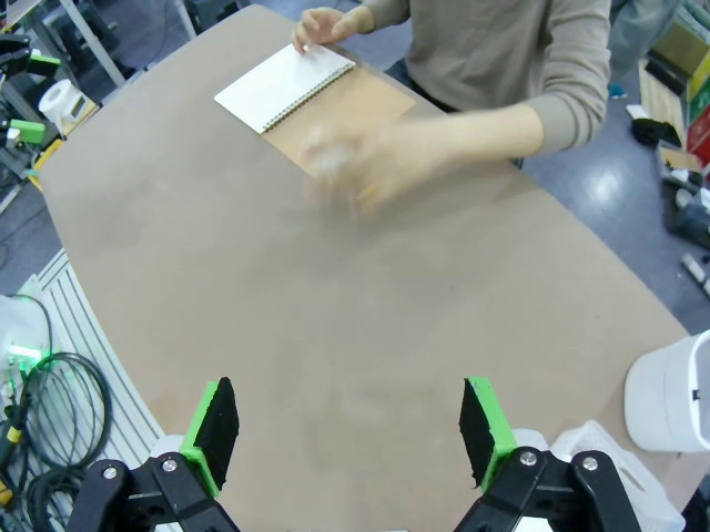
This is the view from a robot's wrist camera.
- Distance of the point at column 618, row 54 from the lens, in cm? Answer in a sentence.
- Measured from the camera, the point at column 618, row 54 is 135.8 cm away.
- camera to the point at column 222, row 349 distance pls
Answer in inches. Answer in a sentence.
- The point at column 222, row 349 appears at a camera distance of 18.8 in.
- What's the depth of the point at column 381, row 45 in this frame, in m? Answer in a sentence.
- The z-distance from the camera to the point at column 381, row 45 is 1.834 m.
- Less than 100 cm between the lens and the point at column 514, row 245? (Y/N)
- Y.
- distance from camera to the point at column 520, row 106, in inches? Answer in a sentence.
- The point at column 520, row 106 sits 17.6 in from the camera.
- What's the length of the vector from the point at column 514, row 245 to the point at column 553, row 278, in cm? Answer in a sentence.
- The point at column 553, row 278 lies at a distance from the point at column 514, row 245 of about 6.7 cm.
